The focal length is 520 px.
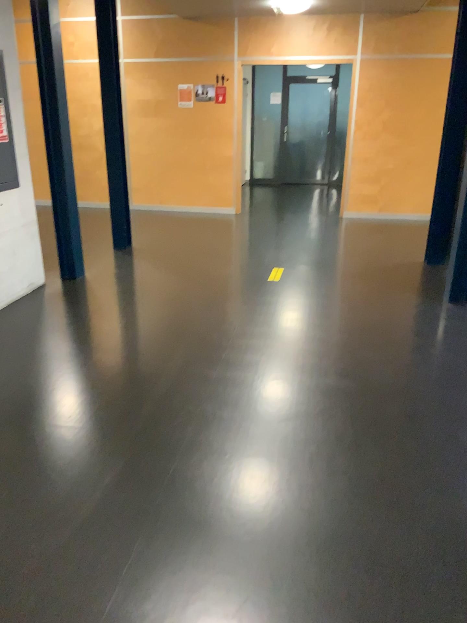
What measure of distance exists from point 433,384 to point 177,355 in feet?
4.86

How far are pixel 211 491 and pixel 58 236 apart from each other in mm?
3147

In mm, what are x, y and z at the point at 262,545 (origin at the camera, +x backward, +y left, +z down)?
(-1759, -103, 820)

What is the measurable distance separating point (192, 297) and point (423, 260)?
86.4 inches

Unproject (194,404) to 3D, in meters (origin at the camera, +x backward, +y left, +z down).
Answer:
(-2.63, 0.19, 0.51)

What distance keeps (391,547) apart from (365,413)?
0.86 metres

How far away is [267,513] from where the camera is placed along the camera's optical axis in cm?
190

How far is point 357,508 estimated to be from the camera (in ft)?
6.36

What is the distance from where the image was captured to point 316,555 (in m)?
1.72

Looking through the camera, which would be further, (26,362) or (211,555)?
(26,362)

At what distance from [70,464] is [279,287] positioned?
2.53 meters

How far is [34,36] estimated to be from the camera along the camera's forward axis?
393 centimetres

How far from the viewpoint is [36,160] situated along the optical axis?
4184 millimetres

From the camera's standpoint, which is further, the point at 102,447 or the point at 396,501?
the point at 102,447

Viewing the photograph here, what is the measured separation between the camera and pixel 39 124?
4.14 metres

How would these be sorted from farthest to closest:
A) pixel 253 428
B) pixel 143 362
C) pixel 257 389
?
pixel 143 362 > pixel 257 389 > pixel 253 428

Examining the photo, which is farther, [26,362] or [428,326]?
[428,326]

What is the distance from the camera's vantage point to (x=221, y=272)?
455 cm

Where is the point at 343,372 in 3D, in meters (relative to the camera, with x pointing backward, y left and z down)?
(-2.99, -0.64, 0.39)

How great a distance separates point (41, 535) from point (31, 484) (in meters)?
0.29

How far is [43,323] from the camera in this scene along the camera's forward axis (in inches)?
144

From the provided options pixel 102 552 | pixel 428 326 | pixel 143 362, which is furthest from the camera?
pixel 428 326

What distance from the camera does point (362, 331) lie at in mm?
3486
